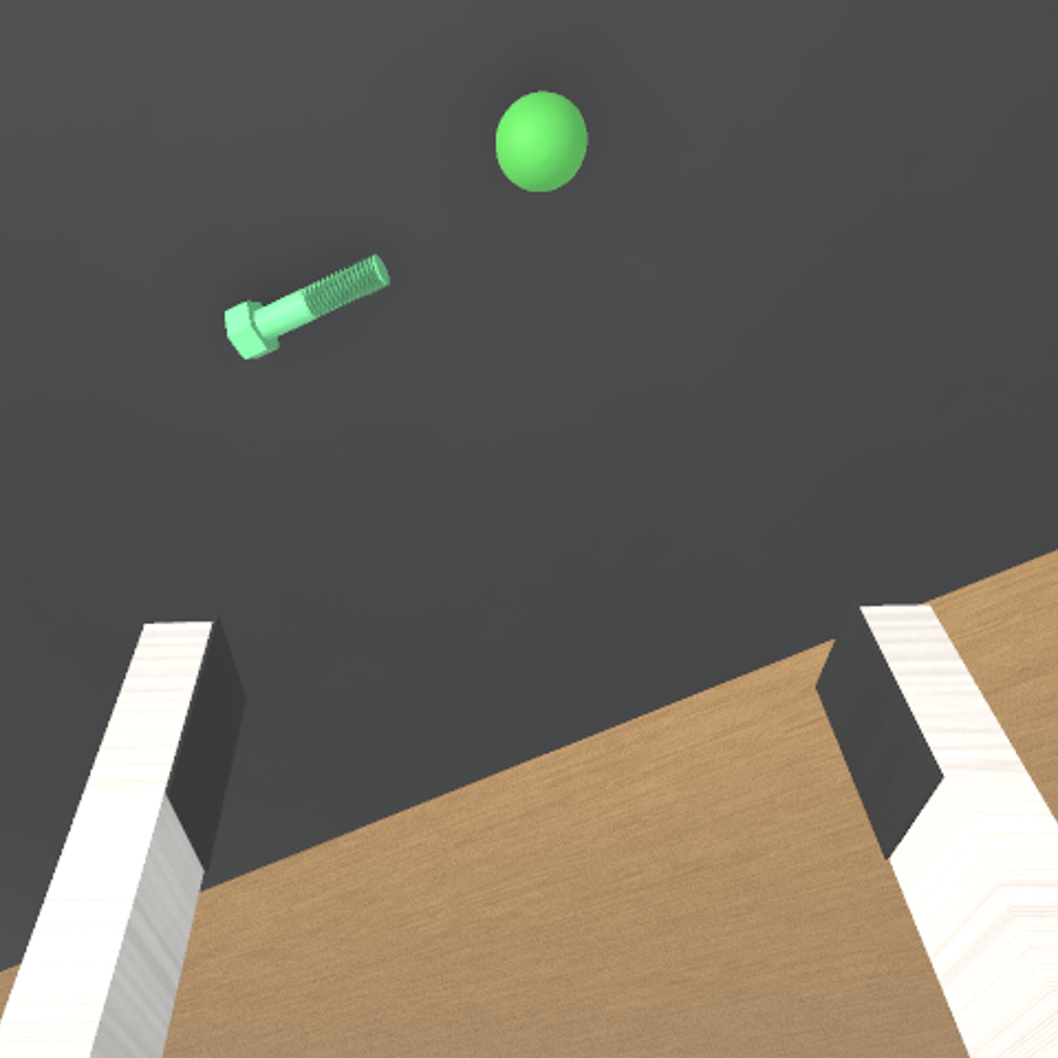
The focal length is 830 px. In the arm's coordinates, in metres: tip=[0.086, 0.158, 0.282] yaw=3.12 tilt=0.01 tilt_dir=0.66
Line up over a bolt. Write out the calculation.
Bolt: at (298, 307)
Where the gripper would land: (492, 205)
Error right in the image ≈ -0.070 m
Error up in the image ≈ -0.030 m
Image right, in the arm's axes = (cos(yaw), sin(yaw)) = (cos(3.12), sin(3.12)) = (-1.000, 0.022)
Image up, in the arm's axes = (-sin(yaw), cos(yaw)) = (-0.022, -1.000)
Move = error right × image right + error up × image up = -0.070 × (-1.000, 0.022) + (-0.030) × (-0.022, -1.000) = (0.071, 0.028) m
Target = tip + move = (0.086, 0.158) + (0.071, 0.028) = (0.157, 0.186) m
Distance to move = √(0.071² + 0.028²) = 0.076 m
Lined up to begin with (within 0.02 m)? 0.076 ≥ 0.02, so no
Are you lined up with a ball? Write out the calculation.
Ball: at (541, 142)
Where the gripper would land: (492, 205)
Error right in the image ≈ 0.014 m
Error up in the image ≈ 0.029 m
Image right, in the arm's axes = (cos(yaw), sin(yaw)) = (cos(3.12), sin(3.12)) = (-1.000, 0.022)
Image up, in the arm's axes = (-sin(yaw), cos(yaw)) = (-0.022, -1.000)
Move = error right × image right + error up × image up = 0.014 × (-1.000, 0.022) + 0.029 × (-0.022, -1.000) = (-0.015, -0.029) m
Target = tip + move = (0.086, 0.158) + (-0.015, -0.029) = (0.071, 0.129) m
Distance to move = √((-0.015)² + (-0.029)²) = 0.033 m
Lined up (within 0.02 m)? 0.033 ≥ 0.02, so no
